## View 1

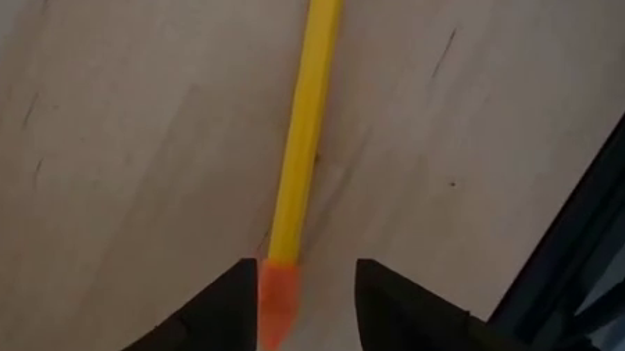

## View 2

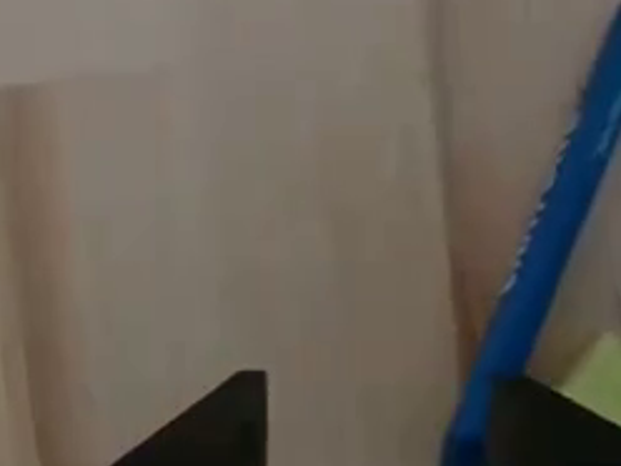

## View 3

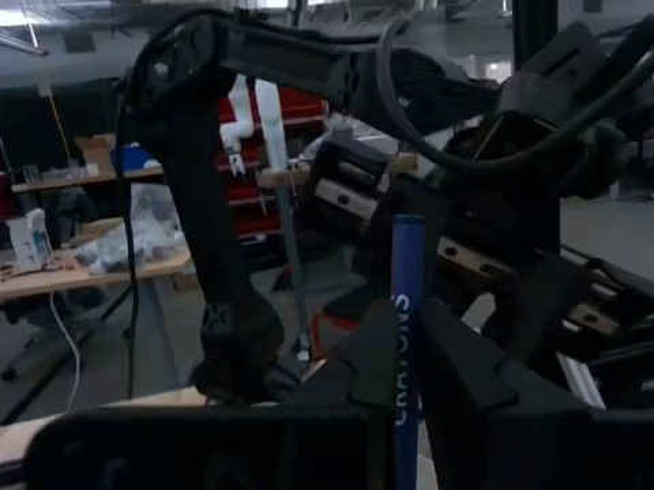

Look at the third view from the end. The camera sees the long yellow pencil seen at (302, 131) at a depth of 118 mm.
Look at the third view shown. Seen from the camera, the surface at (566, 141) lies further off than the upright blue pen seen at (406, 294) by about 95 mm.
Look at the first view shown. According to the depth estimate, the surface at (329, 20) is 115 mm from the camera.
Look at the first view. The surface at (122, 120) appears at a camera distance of 118 mm.
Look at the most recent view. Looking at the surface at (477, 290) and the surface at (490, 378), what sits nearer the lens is the surface at (490, 378).
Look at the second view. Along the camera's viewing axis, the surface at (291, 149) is 144 mm out.
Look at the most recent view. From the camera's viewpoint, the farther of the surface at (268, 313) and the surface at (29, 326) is the surface at (29, 326).
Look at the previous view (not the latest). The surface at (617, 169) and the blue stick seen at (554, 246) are 18 mm apart.
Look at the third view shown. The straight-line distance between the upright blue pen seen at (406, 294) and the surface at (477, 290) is 151 mm.
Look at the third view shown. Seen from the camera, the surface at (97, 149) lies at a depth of 4556 mm.
